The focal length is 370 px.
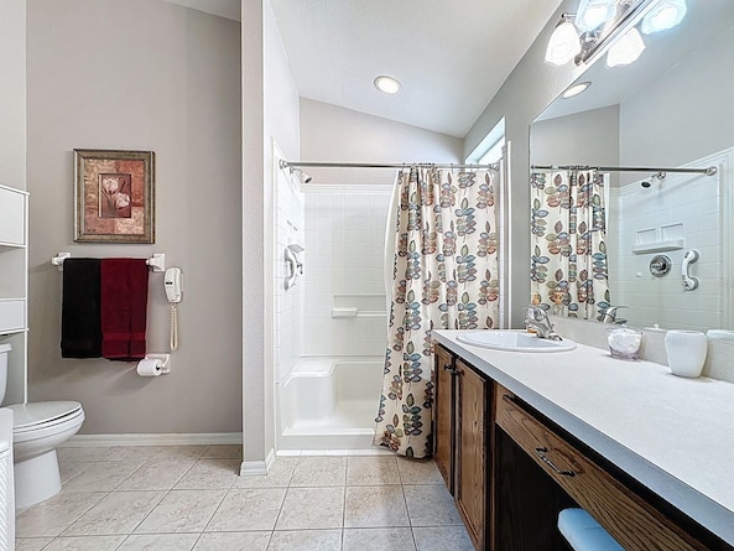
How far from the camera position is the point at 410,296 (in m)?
2.18

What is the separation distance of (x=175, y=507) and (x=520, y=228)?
2.26 m

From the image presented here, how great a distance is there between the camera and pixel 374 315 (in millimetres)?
3161

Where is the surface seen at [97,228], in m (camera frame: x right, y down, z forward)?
(-1.74, -0.30, 2.38)

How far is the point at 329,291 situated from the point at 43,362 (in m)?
1.99

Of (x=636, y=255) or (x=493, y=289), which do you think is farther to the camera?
(x=493, y=289)

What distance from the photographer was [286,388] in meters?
2.36

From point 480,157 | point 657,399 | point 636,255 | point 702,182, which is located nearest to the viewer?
point 657,399

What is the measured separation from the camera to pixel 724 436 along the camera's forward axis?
24.6 inches

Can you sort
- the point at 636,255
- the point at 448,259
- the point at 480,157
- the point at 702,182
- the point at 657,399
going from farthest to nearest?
the point at 480,157 > the point at 448,259 > the point at 636,255 > the point at 702,182 > the point at 657,399

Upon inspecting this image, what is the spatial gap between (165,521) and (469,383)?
147cm

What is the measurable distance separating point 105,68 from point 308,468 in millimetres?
2811

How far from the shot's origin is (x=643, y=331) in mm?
1269

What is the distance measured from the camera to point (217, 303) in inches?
96.0

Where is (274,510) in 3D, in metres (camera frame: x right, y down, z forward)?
(-0.43, 1.09, 1.67)

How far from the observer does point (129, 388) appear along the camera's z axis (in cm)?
240

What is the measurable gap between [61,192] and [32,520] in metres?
1.86

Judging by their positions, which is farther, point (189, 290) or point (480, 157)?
point (480, 157)

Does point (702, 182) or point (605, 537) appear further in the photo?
point (702, 182)

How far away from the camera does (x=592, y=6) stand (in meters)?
1.44

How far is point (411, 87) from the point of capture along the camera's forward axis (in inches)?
104

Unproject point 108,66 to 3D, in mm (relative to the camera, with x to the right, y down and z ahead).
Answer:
(-1675, -1355, 2418)

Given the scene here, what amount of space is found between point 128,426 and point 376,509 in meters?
1.77
